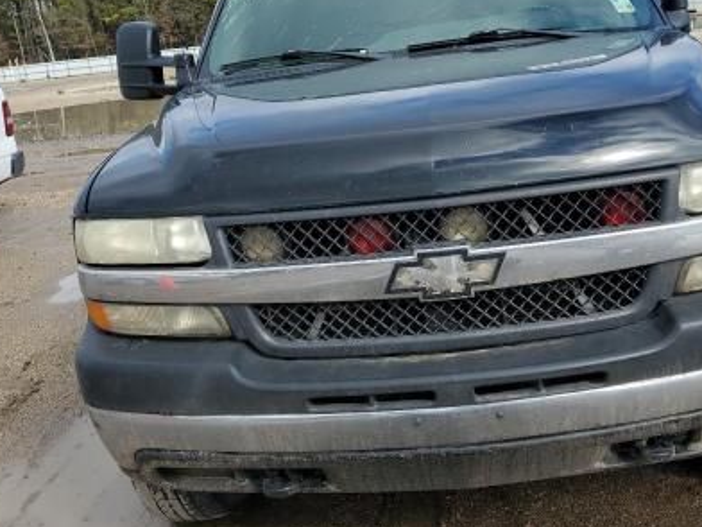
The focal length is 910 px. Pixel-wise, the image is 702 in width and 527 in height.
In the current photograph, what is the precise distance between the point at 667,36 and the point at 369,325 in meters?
1.58

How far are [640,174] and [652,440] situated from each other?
0.67 metres

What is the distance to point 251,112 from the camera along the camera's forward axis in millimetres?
2635

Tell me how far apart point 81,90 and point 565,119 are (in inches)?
1498

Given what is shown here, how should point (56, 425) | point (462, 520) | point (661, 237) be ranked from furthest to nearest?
1. point (56, 425)
2. point (462, 520)
3. point (661, 237)

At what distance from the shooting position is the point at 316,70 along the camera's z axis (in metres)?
3.11

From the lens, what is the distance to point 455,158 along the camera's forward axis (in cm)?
212

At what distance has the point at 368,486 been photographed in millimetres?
2331

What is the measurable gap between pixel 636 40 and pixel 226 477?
6.22 feet

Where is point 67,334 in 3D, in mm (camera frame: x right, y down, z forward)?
(-1615, 401, 5285)

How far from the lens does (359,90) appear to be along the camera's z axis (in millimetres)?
2656

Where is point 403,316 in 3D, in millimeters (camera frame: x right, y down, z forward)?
(131, 129, 2224)

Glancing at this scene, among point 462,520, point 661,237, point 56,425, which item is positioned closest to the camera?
point 661,237

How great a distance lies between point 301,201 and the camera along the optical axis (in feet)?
7.16

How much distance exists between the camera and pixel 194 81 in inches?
139

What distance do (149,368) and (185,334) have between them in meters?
0.12

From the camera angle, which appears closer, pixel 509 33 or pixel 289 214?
pixel 289 214

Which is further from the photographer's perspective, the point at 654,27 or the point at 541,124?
the point at 654,27

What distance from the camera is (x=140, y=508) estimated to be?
128 inches

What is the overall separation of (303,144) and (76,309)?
3866mm

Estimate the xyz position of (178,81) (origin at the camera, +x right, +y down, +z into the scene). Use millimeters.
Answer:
(-712, -753, 3767)

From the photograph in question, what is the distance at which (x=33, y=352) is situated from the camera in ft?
16.6
